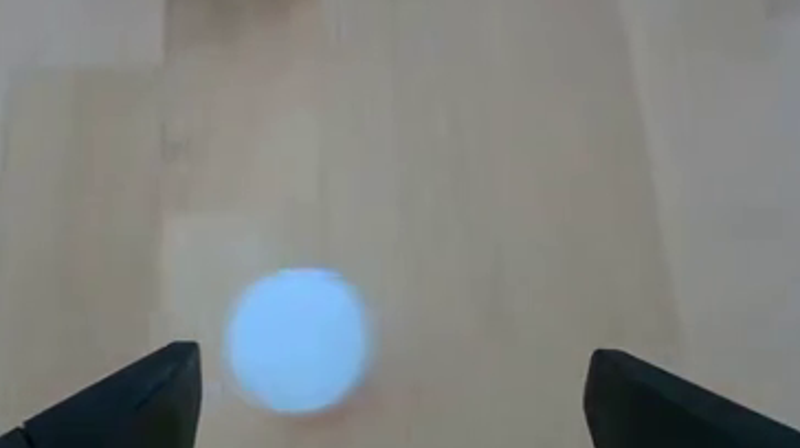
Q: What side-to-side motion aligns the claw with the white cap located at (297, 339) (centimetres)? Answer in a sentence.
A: For the fingers to line up with the white cap located at (297, 339), the hand should shift 1.6 centimetres left.
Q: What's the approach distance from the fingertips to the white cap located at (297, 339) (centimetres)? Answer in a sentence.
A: The fingertips would draw level with the white cap located at (297, 339) after a forward move of 1.7 centimetres.
